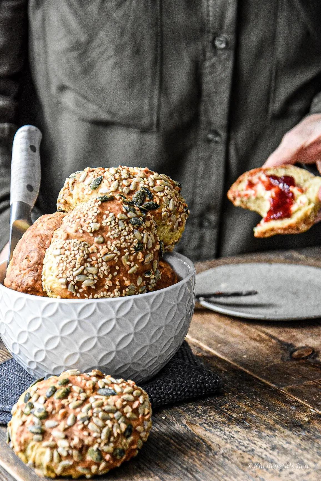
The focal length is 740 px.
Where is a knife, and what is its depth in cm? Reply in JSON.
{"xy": [24, 182], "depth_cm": 64.9}
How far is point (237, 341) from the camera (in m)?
0.704
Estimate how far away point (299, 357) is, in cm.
66.6
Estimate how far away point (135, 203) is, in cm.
58.9
